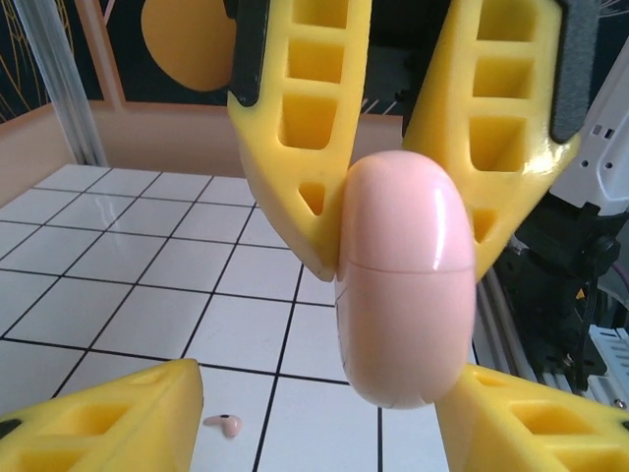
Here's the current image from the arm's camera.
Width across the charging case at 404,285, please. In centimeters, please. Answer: about 2 cm
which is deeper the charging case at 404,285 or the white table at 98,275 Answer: the white table
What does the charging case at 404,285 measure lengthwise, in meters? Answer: about 0.04 m
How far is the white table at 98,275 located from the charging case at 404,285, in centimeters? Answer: about 52 cm
